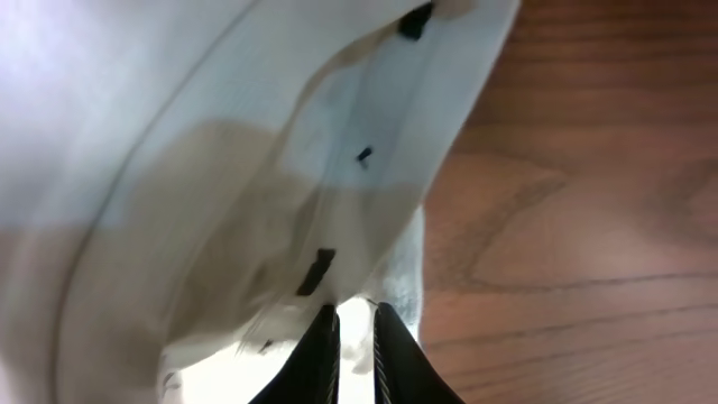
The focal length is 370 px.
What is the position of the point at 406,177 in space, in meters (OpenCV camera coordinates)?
(0.016, -0.007, 0.116)

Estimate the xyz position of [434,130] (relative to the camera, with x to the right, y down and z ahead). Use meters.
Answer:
(0.025, -0.022, 0.113)

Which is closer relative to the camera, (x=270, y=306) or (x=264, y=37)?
(x=264, y=37)

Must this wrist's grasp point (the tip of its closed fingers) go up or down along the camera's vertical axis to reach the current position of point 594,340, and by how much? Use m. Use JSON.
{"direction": "down", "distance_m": 0.030}

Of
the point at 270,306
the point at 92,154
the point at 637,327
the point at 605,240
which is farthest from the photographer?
the point at 637,327

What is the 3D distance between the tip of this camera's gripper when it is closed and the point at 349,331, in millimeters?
31

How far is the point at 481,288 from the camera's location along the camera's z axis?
14.2 centimetres

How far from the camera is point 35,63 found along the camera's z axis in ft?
0.267

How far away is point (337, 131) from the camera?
10.3 centimetres

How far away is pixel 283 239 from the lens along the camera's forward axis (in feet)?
0.358

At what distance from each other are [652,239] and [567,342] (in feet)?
0.189

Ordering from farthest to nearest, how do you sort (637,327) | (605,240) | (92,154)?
(637,327) > (605,240) > (92,154)

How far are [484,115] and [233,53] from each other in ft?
0.251

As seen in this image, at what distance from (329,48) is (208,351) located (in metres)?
0.099

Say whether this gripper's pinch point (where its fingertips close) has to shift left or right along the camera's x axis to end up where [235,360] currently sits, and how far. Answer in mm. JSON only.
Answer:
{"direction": "left", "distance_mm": 40}

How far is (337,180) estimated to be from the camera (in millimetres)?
108

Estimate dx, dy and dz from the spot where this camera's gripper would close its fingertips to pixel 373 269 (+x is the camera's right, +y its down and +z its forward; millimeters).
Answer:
(6, -12, 27)

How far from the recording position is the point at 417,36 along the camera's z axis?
9.9 cm

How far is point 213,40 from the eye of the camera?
0.282 feet

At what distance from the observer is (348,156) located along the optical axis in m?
0.107

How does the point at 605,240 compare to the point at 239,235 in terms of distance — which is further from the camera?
the point at 605,240

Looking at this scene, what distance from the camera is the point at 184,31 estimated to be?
0.084 meters

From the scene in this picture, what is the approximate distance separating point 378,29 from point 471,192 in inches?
2.46

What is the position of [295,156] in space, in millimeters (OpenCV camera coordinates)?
(-17, -12, 102)

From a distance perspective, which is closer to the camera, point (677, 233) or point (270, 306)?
point (270, 306)

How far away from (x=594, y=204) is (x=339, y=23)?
0.384 feet

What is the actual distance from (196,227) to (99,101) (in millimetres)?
38
